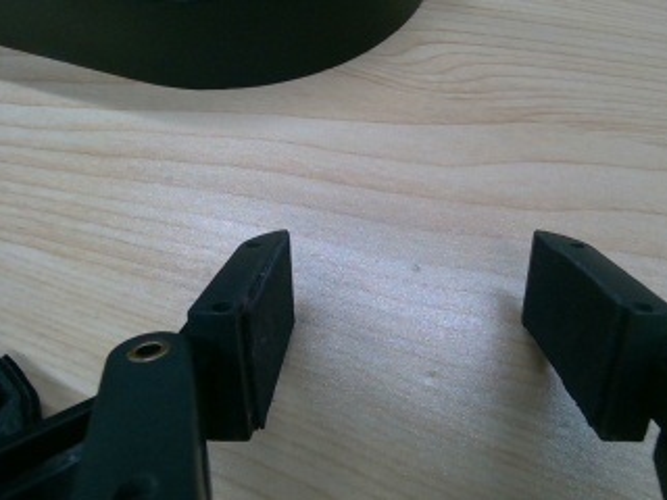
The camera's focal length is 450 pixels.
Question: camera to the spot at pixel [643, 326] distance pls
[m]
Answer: Along the camera's viewing axis, the spot at pixel [643, 326] is 0.061 metres out.

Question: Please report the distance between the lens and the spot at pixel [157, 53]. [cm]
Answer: Along the camera's viewing axis, the spot at pixel [157, 53] is 14.0 centimetres out.

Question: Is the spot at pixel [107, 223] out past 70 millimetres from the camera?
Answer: Yes.

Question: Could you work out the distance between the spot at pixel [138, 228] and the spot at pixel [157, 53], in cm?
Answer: The distance from the spot at pixel [138, 228] to the spot at pixel [157, 53] is 5.5 centimetres.

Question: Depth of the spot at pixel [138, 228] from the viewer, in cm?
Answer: The estimated depth of the spot at pixel [138, 228] from the camera is 12.6 centimetres.

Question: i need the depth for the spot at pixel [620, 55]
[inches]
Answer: Along the camera's viewing axis, the spot at pixel [620, 55] is 5.8 inches out.

